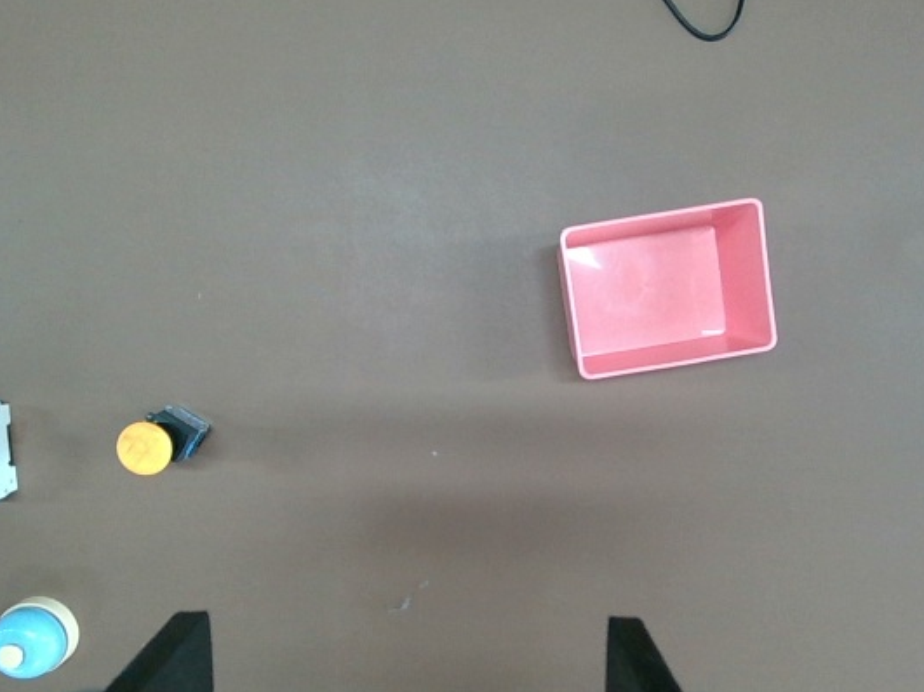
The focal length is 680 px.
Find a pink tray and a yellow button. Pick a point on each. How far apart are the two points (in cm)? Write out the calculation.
Pink tray: pixel (667, 289), depth ≈ 54.1 cm
Yellow button: pixel (145, 447), depth ≈ 47.7 cm
Offset in the image plane ≈ 40.9 cm
Depth offset = 54.1 - 47.7 = 6.4 cm
Straight-line distance = √(offset in the image plane² + depth offset²) = √(40.9² + 6.4²) = 41.4 cm
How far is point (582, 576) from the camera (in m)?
0.572
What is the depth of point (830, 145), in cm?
53.0
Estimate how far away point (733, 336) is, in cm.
53.1
